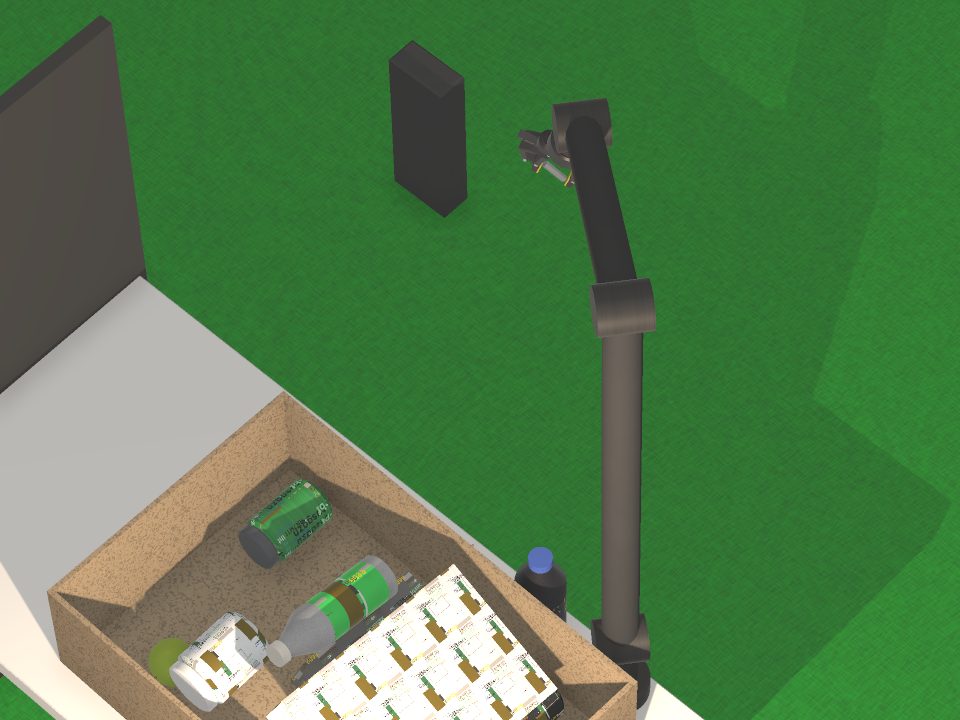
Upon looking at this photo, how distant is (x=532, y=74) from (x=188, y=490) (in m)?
1.520

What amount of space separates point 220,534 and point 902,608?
1.142m

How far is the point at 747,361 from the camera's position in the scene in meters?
6.110

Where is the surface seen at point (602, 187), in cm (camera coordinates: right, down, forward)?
(13.9, -19.5, 467.9)

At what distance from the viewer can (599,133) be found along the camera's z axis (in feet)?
15.767

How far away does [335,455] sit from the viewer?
512.9cm

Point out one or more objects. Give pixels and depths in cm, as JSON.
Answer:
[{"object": "jar", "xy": [285, 523], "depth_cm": 515.3}, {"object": "box", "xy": [427, 666], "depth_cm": 490.3}]

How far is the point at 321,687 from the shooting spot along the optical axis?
4838 mm

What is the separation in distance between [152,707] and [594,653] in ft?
1.759

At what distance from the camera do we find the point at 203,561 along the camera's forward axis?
5197 mm

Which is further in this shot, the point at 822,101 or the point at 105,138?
the point at 822,101

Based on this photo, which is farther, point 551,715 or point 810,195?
point 810,195

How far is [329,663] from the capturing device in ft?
15.926

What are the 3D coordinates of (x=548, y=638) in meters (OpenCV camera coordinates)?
(0.083, 0.337, 5.000)

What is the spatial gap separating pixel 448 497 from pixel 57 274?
36.08 inches

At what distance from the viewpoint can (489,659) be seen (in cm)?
494.0

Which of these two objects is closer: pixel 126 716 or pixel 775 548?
pixel 126 716

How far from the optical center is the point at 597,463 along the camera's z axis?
6.014 meters
